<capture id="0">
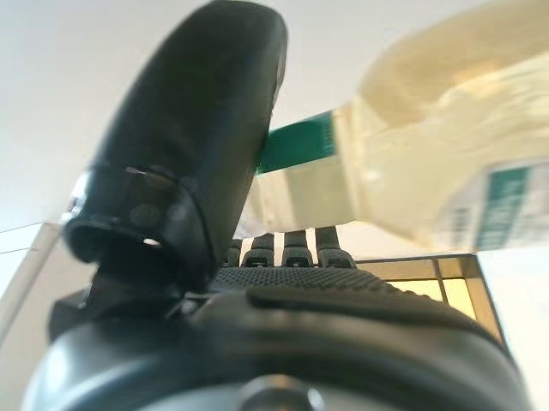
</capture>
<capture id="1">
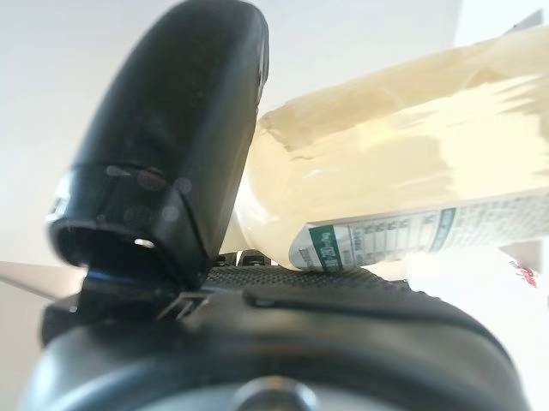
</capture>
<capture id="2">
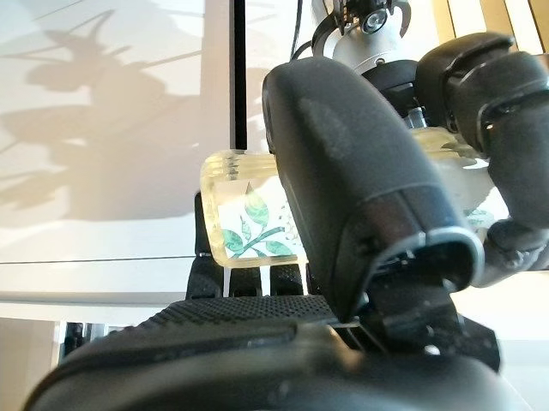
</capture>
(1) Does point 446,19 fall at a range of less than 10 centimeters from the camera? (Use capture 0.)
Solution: nope
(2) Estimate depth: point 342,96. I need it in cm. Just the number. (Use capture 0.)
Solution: 24.5
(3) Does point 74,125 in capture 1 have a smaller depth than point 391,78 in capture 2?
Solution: nope
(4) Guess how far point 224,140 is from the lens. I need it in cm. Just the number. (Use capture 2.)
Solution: 30.1
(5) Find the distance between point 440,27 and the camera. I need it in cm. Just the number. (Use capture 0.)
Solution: 18.8
